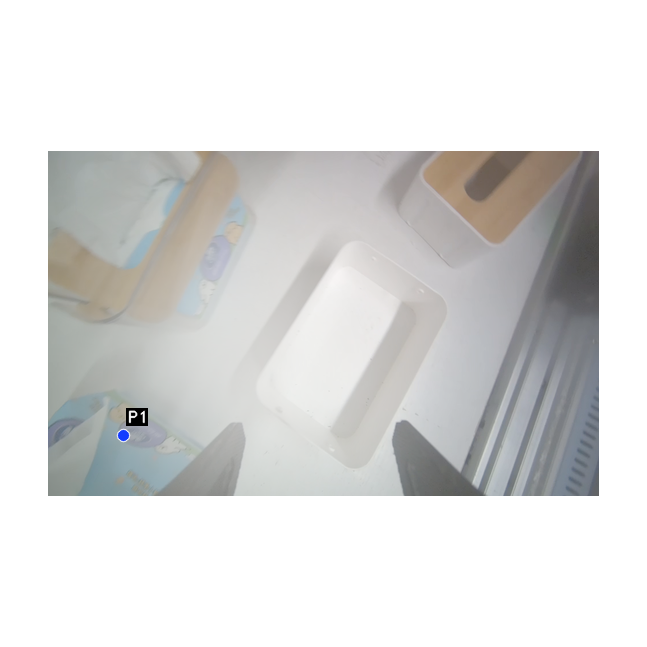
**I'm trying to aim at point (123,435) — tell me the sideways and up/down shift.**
18.1 cm left, 8.0 cm down

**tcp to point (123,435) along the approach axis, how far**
5.2 cm

